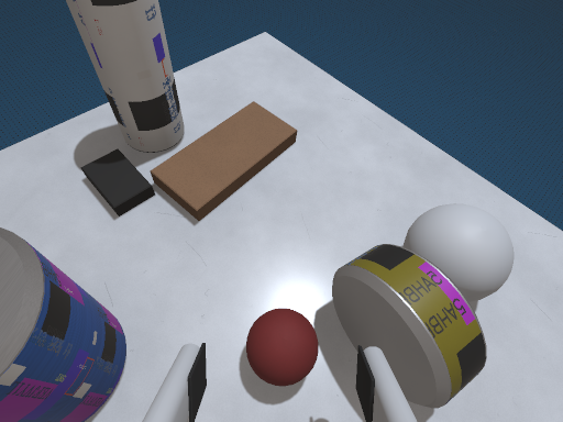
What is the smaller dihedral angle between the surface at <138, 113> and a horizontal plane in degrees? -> 90
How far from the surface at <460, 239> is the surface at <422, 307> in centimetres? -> 7.0
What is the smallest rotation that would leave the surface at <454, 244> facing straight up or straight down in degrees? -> 36
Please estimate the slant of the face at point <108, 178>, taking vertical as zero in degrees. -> 90
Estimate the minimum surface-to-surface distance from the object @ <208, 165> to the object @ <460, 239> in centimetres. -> 12.8
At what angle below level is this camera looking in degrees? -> 57
